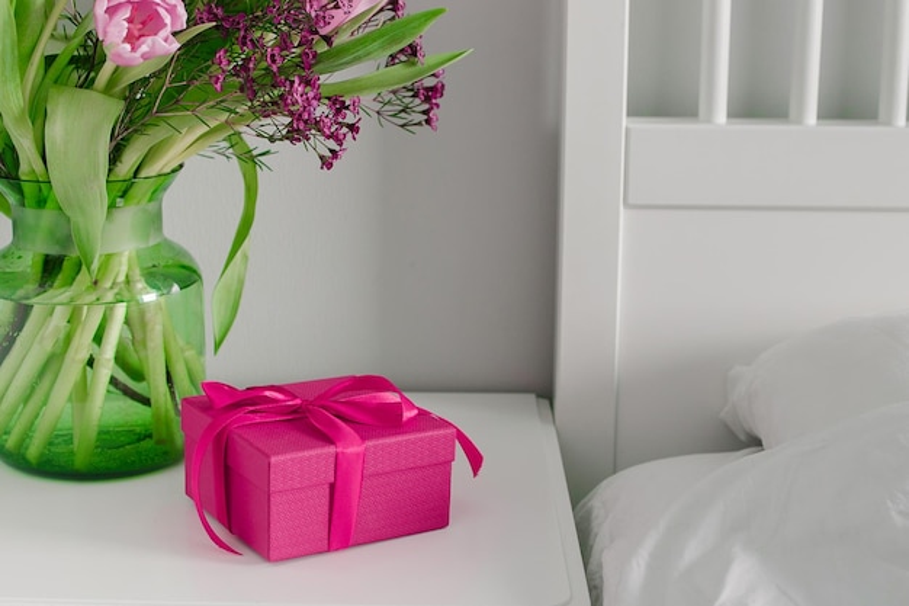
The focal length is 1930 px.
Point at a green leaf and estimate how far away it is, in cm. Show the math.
Position in the image: (238, 250)
Opposite edges: (215, 352), (250, 148)
Apparent size = sqrt((250 - 215)^2 + (352 - 148)^2) = 207 px
Real size: about 13.6 cm
Depth = focal length * real size / apparent size = 1930 * 13.6 / 207 = 126.8 cm
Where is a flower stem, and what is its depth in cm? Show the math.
Position in the image: (98, 387)
Opposite edges: (77, 468), (124, 269)
Apparent size = sqrt((124 - 77)^2 + (468 - 269)^2) = 204 px
Real size: about 12.5 cm
Depth = focal length * real size / apparent size = 1930 * 12.5 / 204 = 118.3 cm
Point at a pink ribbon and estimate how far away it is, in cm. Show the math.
Position in the image: (323, 419)
Opposite edges: (195, 451), (453, 425)
Apparent size = sqrt((453 - 195)^2 + (451 - 425)^2) = 259 px
Real size: about 15.5 cm
Depth = focal length * real size / apparent size = 1930 * 15.5 / 259 = 115.5 cm
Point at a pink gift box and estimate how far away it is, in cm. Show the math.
Position in the image: (304, 474)
Opposite edges: (188, 471), (475, 471)
Apparent size = 475 - 188 = 287 px
Real size: about 16.8 cm
Depth = focal length * real size / apparent size = 1930 * 16.8 / 287 = 113.0 cm
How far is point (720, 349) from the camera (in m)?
1.340
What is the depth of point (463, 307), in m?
1.421
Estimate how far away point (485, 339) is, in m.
1.427
